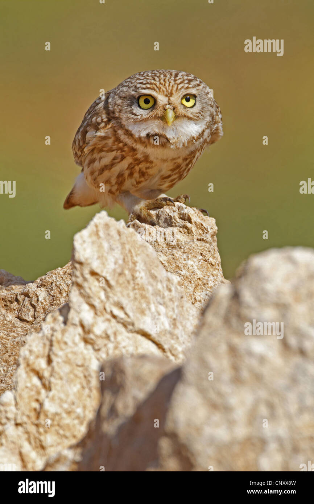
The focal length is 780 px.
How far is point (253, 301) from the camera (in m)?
0.417
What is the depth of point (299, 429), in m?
0.413
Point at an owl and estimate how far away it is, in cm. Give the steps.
Position in the image: (143, 141)
Edge pixels: (69, 207), (201, 81)
Size in pixels = √((201 - 69)² + (207 - 81)²) = 182 px
Real size ≈ 19.0 cm
Depth = focal length × real size / size in pixels = 780 × 19.0 / 182 = 81.4 cm
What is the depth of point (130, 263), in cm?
50.2
